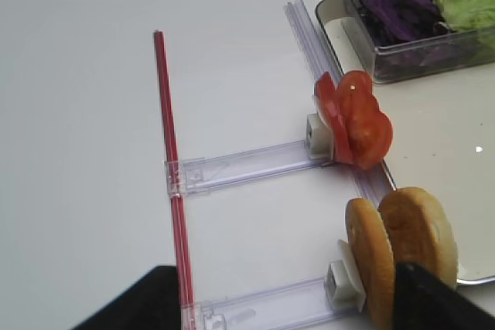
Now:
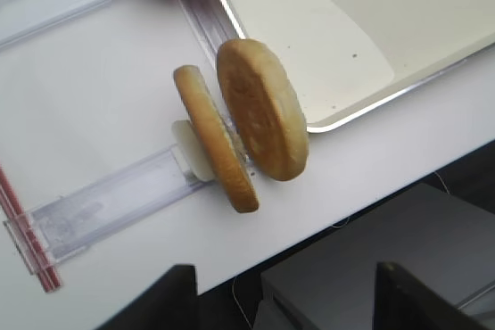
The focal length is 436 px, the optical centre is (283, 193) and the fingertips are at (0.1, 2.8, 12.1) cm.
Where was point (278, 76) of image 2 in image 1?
[436, 208]
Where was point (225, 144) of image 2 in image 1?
[386, 247]
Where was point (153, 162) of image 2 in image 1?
[307, 286]
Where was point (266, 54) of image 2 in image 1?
[427, 194]
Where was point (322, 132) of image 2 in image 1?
[466, 285]
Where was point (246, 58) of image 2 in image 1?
[410, 195]
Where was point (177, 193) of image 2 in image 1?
[320, 318]
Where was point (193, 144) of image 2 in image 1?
[350, 261]
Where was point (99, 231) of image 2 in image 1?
out of view
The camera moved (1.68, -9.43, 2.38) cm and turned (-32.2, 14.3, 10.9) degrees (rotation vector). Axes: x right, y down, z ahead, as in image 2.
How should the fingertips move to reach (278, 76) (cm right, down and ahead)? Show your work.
In image 1: (436, 208)
Lens distortion: small
Without the rotation = (436, 208) rotated by (32.2, -14.3, -10.9) degrees = (309, -78)
Parallax in y = -78 - 76 = -154 px
Pixels from centre = -78 - 193 = -271 px
Depth = (focal length * move down - pixels from centre * move ahead) / parallax = (436 * (-9.43) - (-271) * 2.38) / (-154) = (-4111.48 - (-644.98)) / (-154) = -3466.5 / (-154) = 22.5 cm
Right of the camera = (x - centre x) * depth / focal length = (278 - 283) * 22.5 / 436 = -0.3 cm
Down from the camera = (y - centre y) * depth / focal length = (76 - 193) * 22.5 / 436 = -6.0 cm
From the fingertips = (right, down, depth) - fingertips = (-0.3, -6.0, 22.5) - (0.1, 2.8, 12.1) = (-0.4, -8.8, 10.4) cm
Between the fingers? no
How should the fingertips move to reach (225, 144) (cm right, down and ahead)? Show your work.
In image 1: (386, 247)
Lens distortion: small
Without the rotation = (386, 247) rotated by (32.2, -14.3, -10.9) degrees = (261, -21)
Parallax in y = -21 - 144 = -165 px
Pixels from centre = -21 - 193 = -214 px
Depth = (focal length * move down - pixels from centre * move ahead) / parallax = (436 * (-9.43) - (-214) * 2.38) / (-165) = (-4111.48 - (-509.32)) / (-165) = -3602.16 / (-165) = 21.8 cm
Right of the camera = (x - centre x) * depth / focal length = (225 - 283) * 21.8 / 436 = -2.9 cm
Down from the camera = (y - centre y) * depth / focal length = (144 - 193) * 21.8 / 436 = -2.5 cm
From the fingertips = (right, down, depth) - fingertips = (-2.9, -2.5, 21.8) - (0.1, 2.8, 12.1) = (-3.0, -5.3, 9.7) cm
Between the fingers? no
